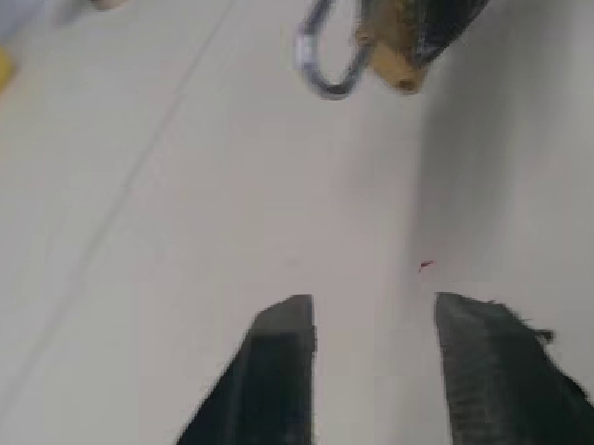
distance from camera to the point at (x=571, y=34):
27.8cm
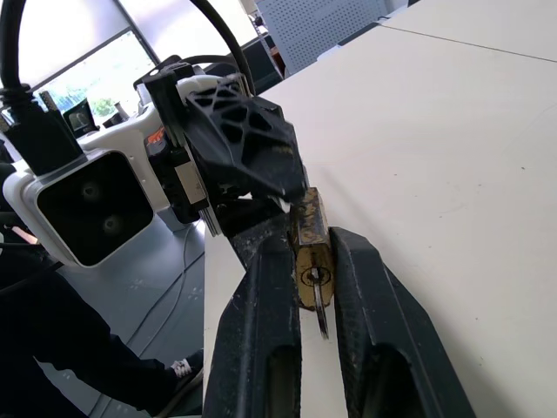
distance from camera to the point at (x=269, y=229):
16.1cm
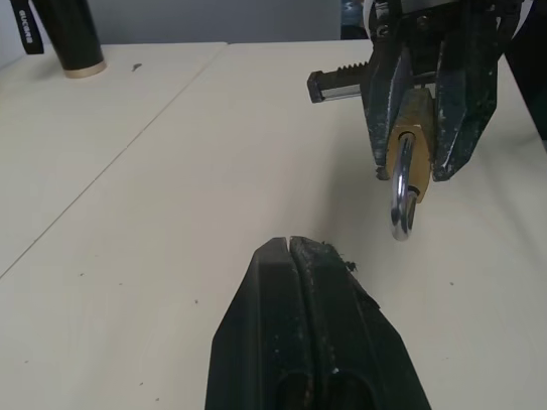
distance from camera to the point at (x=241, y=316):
6.6cm
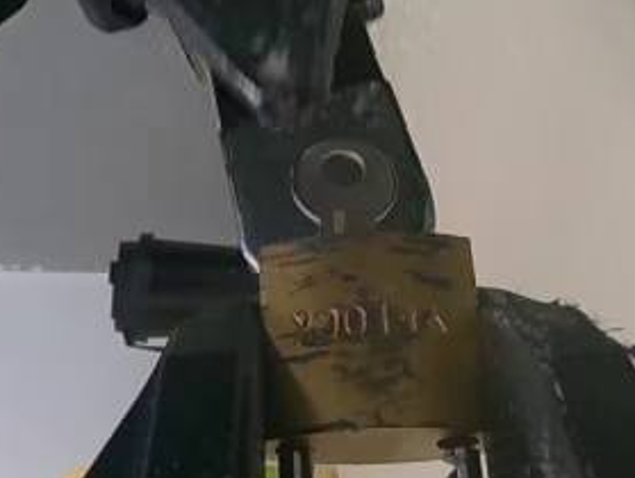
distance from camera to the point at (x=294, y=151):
12.0cm
